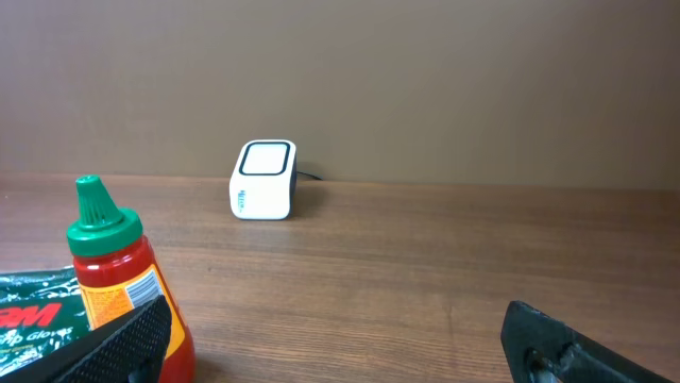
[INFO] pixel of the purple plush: no purple plush visible
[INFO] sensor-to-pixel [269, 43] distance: 55.5 centimetres
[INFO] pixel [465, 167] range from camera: 60.5 centimetres
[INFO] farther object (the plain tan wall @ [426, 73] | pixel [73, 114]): pixel [73, 114]
